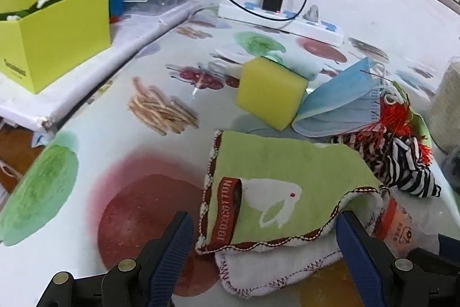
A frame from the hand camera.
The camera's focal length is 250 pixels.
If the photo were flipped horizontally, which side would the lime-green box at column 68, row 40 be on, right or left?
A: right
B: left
A
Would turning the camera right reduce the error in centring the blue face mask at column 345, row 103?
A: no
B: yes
B
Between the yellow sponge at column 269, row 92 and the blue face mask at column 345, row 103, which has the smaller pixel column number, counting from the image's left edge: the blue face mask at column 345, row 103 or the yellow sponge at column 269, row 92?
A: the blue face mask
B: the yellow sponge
B
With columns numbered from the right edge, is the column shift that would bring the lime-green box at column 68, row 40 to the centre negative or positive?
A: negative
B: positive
A
